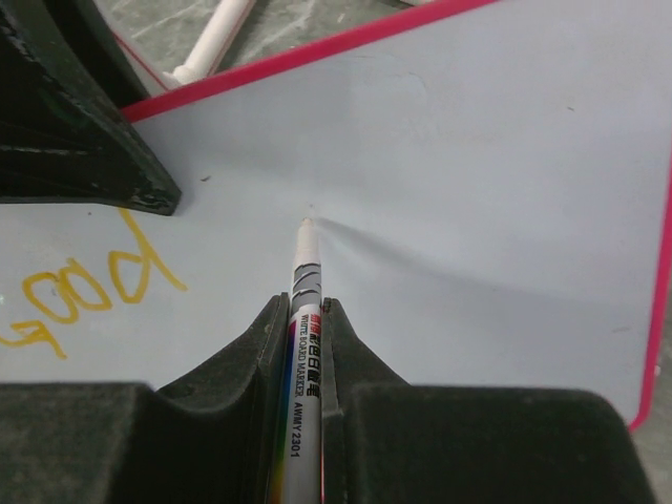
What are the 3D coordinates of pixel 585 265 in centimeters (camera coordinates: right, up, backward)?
(11.4, -0.6, -21.0)

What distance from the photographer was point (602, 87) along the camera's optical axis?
0.167m

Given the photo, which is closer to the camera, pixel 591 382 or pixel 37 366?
pixel 37 366

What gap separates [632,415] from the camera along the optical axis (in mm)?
266

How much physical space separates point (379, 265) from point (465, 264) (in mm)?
39

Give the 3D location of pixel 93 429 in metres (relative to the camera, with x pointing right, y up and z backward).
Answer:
(-0.018, -0.013, -0.033)

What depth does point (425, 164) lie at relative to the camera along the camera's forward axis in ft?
0.593

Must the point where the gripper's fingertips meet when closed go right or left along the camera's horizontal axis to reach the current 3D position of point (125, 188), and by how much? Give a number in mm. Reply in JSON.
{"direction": "left", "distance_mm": 67}

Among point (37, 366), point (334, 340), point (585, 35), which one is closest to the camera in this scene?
point (334, 340)

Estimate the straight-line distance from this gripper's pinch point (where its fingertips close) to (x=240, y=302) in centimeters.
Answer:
6.9

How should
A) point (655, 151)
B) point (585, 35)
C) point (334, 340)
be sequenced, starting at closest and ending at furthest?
point (334, 340), point (585, 35), point (655, 151)

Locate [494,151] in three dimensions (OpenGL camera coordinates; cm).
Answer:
(6.2, 3.9, -17.9)

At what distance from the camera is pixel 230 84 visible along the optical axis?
161 millimetres

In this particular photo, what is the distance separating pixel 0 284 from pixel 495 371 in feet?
0.801

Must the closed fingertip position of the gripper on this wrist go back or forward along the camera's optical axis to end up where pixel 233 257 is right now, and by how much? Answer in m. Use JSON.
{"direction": "forward", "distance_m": 0.047}

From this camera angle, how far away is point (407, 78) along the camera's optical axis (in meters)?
0.162

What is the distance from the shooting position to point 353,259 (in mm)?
202

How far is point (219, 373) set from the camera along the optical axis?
81 mm

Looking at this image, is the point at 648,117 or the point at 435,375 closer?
the point at 648,117

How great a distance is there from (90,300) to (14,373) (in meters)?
0.068

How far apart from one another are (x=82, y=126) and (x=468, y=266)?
0.530 feet

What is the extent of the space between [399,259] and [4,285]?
0.582 feet

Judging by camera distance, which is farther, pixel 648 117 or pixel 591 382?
pixel 591 382

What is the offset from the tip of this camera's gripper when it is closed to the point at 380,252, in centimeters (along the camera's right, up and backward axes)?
(2.9, 1.8, -5.3)

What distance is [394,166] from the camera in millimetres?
179

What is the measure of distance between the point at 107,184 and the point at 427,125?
0.390 ft

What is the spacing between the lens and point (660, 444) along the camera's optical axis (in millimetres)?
309
